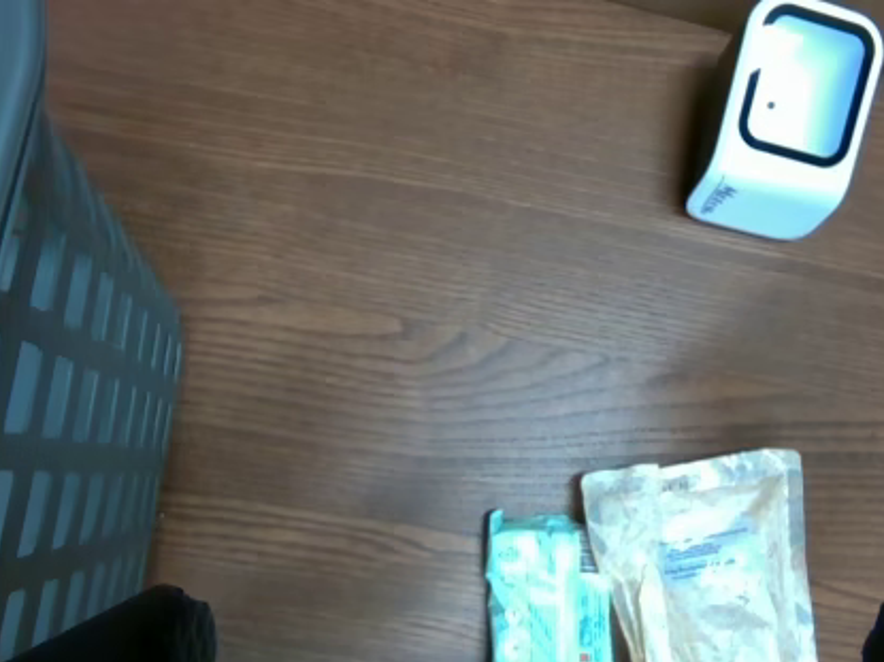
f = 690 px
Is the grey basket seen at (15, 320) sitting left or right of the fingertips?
left
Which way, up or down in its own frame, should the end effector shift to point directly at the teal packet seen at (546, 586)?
down
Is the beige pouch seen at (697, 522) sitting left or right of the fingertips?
right
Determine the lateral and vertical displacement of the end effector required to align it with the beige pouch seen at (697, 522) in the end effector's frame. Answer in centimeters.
right: 10.0 and down: 18.9
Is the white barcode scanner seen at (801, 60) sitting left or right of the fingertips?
right
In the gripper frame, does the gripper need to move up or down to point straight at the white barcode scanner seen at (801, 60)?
up
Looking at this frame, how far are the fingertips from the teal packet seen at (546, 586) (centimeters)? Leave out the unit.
31.6
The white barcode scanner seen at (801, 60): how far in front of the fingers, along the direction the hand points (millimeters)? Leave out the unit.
386
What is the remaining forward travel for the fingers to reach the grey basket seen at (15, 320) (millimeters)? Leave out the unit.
101
